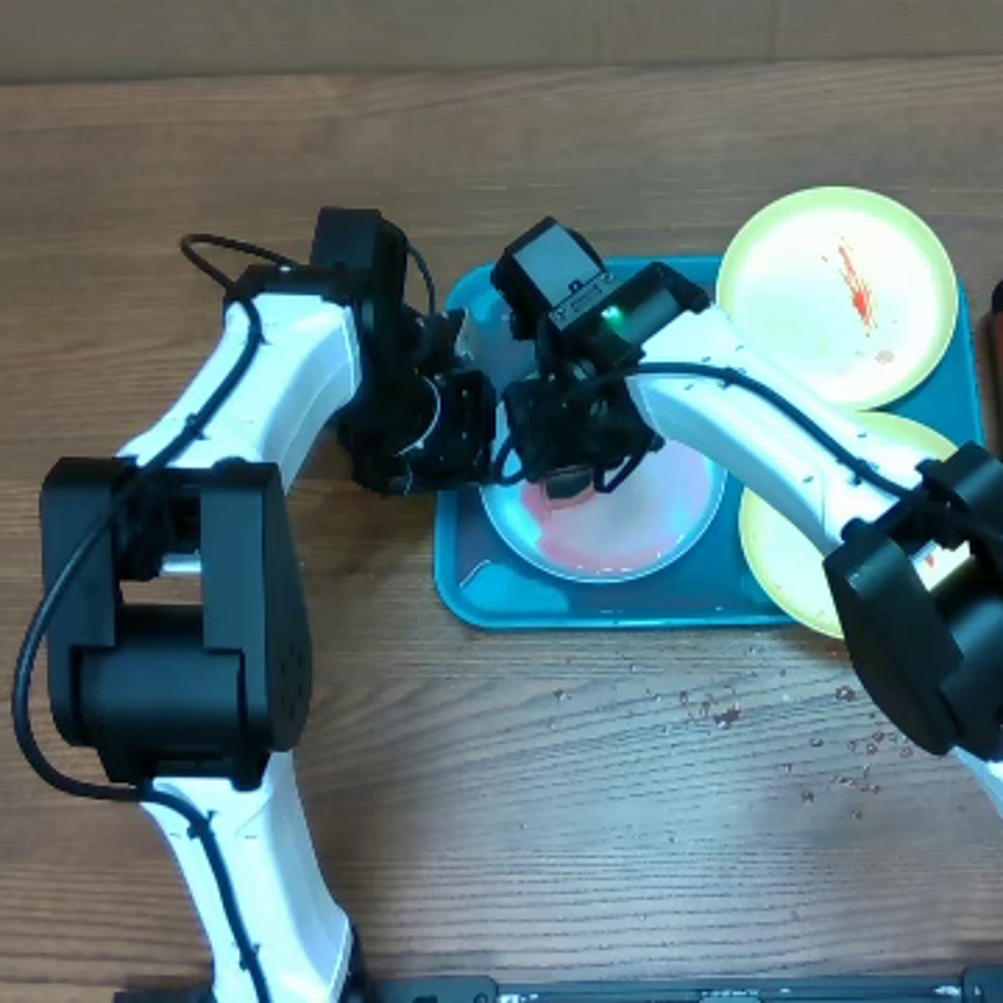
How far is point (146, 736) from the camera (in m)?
0.526
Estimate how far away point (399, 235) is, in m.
0.814
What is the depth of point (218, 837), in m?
0.572
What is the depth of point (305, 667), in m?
0.562
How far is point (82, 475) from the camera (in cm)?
51.5
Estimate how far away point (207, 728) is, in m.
0.521
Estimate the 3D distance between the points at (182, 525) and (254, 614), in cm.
6.2
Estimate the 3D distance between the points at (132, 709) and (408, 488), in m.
0.367
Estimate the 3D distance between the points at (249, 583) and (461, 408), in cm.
35.7
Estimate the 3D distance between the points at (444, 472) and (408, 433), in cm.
5.5
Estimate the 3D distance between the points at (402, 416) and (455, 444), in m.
0.050
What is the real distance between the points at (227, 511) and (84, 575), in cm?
6.5
